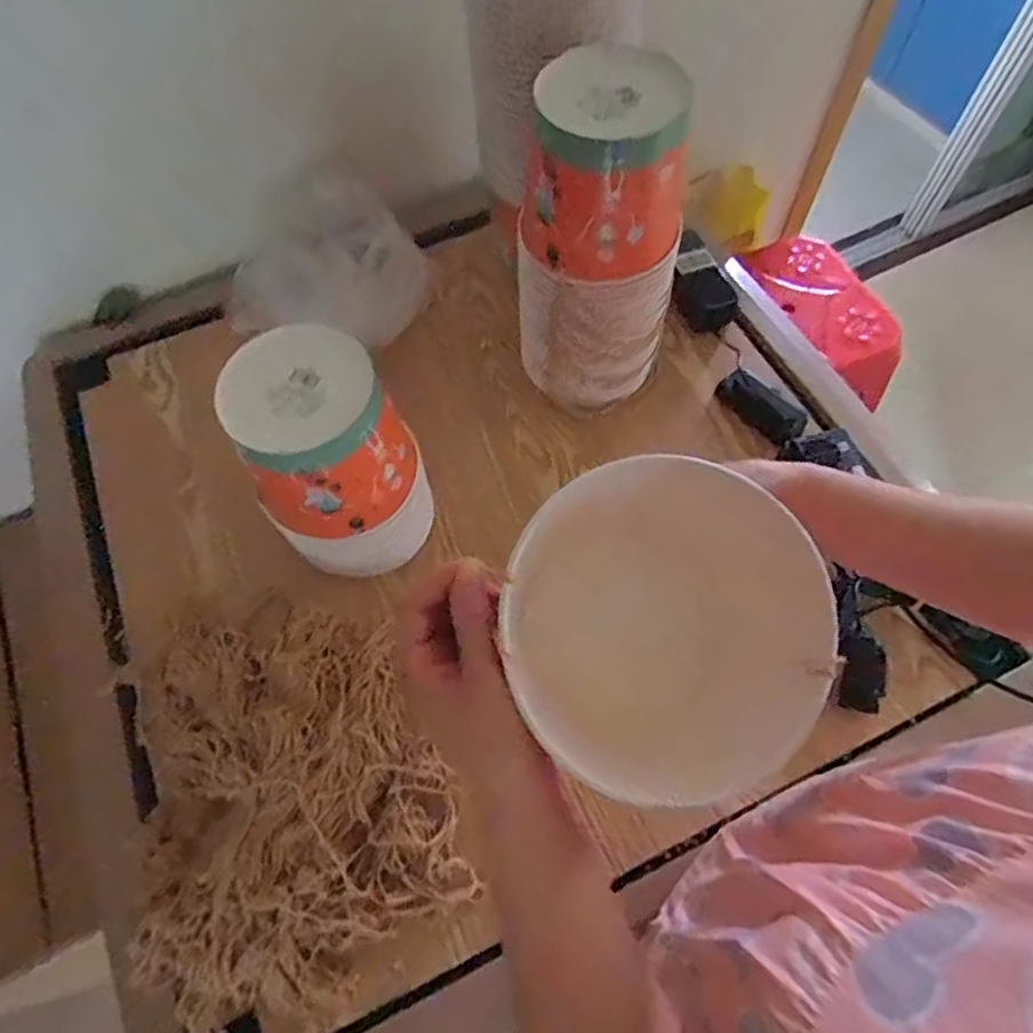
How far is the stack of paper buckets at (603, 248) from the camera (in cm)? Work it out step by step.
Opposite edges: (619, 44), (579, 407)
Real size ~ 37.7 cm
Size in the image = sqrt((619 - 579)**2 + (407 - 44)**2) = 365 px
Focal length ~ 660 px
Depth = focal length * real size / size in the image = 660 * 37.7 / 365 = 68.2 cm
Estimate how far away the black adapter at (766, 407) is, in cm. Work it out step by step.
Opposite edges: (722, 379), (801, 436)
Real size ~ 11.4 cm
Size in the image = sqrt((801 - 722)**2 + (436 - 379)**2) = 97 px
Depth = focal length * real size / size in the image = 660 * 11.4 / 97 = 77.6 cm
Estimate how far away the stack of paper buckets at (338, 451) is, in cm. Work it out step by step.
Opposite edges: (266, 331), (388, 573)
Real size ~ 25.7 cm
Size in the image = sqrt((388 - 266)**2 + (573 - 331)**2) = 271 px
Depth = focal length * real size / size in the image = 660 * 25.7 / 271 = 62.6 cm
